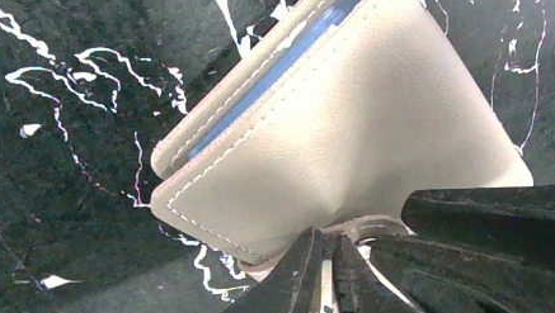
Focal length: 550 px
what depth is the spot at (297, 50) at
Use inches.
It's 4.7in away.
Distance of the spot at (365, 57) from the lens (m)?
It's roughly 0.123m from the lens.
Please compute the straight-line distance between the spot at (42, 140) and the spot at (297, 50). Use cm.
Straight line: 5.6cm.
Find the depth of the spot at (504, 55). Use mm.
Its depth is about 168mm.
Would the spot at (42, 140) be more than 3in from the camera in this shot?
yep
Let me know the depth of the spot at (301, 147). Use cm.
The depth is 12.9cm.
